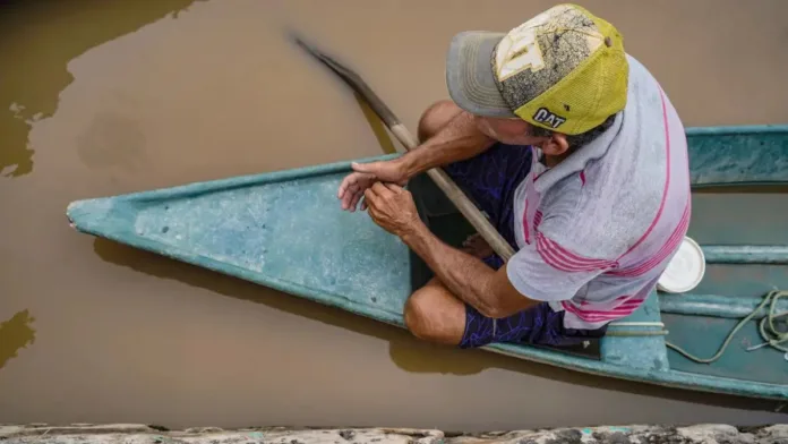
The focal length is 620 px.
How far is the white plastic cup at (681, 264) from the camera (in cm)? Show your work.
Edges: (697, 242), (666, 292)
True span ≈ 24.3 cm
Span in pixels = √((697 - 666)² + (292 - 242)²) = 59 px
Distance = focal length · true span / span in pixels = 620 · 24.3 / 59 = 255.4 cm
